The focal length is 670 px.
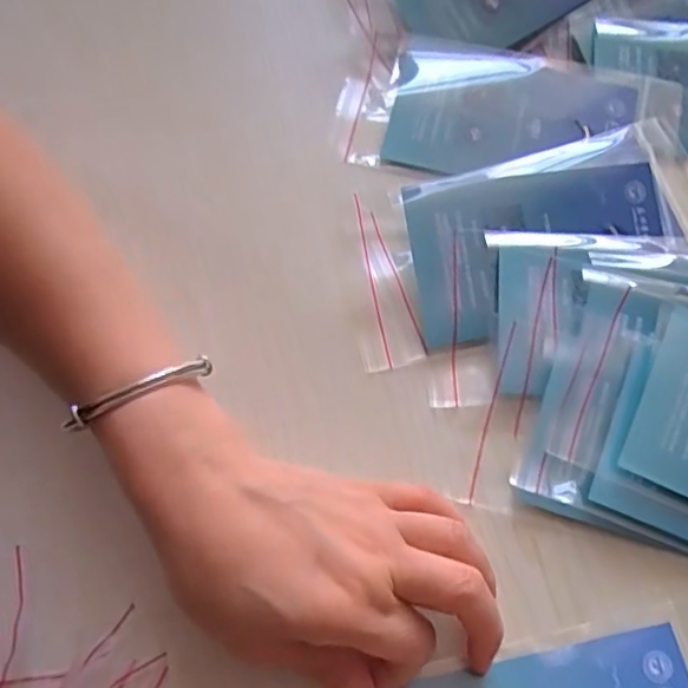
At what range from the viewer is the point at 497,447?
31.1 cm

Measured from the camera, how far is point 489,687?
0.870ft

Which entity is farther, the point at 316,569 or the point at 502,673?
the point at 502,673

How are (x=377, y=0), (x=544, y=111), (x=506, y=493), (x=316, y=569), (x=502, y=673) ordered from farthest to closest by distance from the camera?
(x=377, y=0)
(x=544, y=111)
(x=506, y=493)
(x=502, y=673)
(x=316, y=569)

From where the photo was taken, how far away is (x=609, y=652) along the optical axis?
26.8 centimetres

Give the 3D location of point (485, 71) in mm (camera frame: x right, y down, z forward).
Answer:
(86, -161, 399)

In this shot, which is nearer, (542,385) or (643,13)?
(542,385)

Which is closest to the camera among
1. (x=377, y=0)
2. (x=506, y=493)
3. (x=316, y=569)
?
(x=316, y=569)

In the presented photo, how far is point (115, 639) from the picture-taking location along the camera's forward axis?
0.28m

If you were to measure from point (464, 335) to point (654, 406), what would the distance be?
0.09 meters

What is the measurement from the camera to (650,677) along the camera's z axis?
0.857 feet

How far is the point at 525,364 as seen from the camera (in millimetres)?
315

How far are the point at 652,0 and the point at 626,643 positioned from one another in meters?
0.37

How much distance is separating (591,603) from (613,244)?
0.17 meters

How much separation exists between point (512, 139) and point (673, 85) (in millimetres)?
104

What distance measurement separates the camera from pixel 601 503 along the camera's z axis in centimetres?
28.5

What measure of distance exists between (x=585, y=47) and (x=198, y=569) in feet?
1.18

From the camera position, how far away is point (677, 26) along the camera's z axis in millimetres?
395

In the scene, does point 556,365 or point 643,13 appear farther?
point 643,13

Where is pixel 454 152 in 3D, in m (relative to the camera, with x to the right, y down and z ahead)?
(0.065, -0.108, 0.383)

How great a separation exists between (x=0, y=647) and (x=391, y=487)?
0.17m

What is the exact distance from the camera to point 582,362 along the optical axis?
308mm

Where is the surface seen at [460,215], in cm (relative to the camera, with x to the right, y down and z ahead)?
(6.0, -6.4, 33.6)
